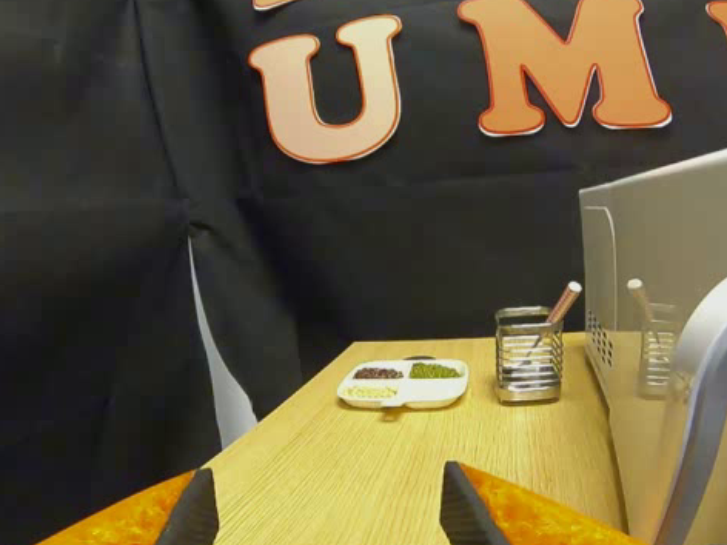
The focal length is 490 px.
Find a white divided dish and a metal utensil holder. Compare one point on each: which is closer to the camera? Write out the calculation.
White divided dish: at (402, 379), depth ≈ 64.2 cm
Metal utensil holder: at (529, 351), depth ≈ 54.2 cm
Depths: 54.2 < 64.2
Closer to the camera: metal utensil holder
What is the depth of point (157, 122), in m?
1.036
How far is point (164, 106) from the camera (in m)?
1.021
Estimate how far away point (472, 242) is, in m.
0.845
